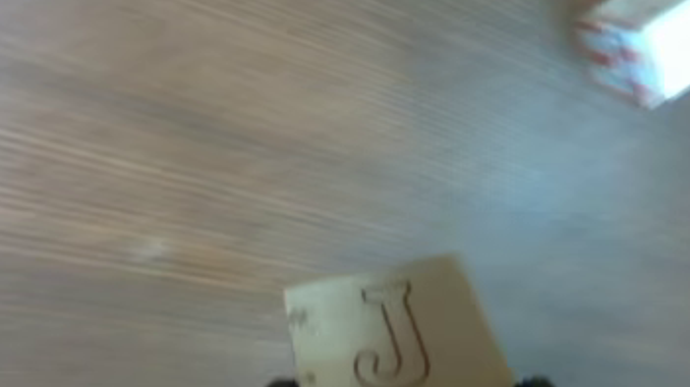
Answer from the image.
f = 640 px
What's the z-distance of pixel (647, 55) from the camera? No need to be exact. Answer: 19cm
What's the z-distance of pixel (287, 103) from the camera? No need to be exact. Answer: 20cm
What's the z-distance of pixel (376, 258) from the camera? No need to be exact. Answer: 23cm
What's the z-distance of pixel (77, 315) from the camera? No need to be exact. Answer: 21cm
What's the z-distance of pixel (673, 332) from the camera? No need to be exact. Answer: 30cm
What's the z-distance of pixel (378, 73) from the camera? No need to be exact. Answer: 20cm
